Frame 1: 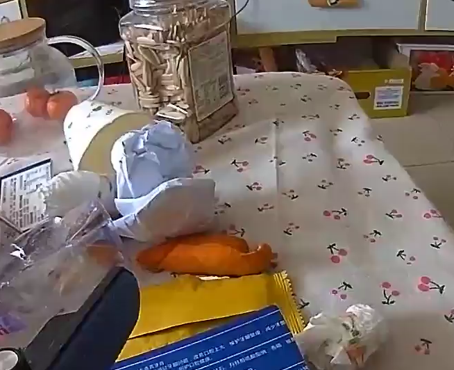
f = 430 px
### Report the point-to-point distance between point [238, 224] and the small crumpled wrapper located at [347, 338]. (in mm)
142 mm

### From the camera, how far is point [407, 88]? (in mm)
993 mm

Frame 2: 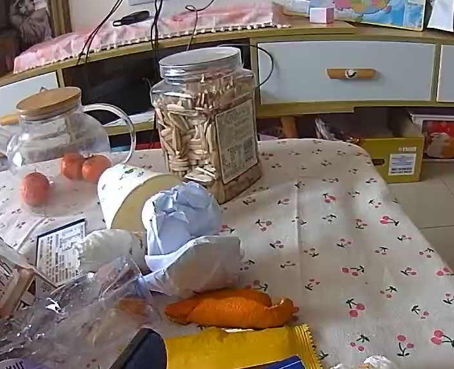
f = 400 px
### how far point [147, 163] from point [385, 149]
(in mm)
691 mm

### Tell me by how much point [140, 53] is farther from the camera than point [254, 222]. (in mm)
744 mm

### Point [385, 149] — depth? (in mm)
990 mm

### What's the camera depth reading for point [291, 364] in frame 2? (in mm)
187 mm

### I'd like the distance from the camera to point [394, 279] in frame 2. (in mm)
293 mm

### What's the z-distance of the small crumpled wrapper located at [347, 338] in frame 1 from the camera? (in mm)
201 mm

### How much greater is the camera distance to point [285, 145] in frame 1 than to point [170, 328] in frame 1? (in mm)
160 mm

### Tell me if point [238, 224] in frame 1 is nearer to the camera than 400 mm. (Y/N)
Y

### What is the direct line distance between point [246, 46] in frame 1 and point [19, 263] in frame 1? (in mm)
890 mm

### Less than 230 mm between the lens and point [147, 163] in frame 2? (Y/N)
N

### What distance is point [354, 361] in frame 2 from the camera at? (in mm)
227 mm

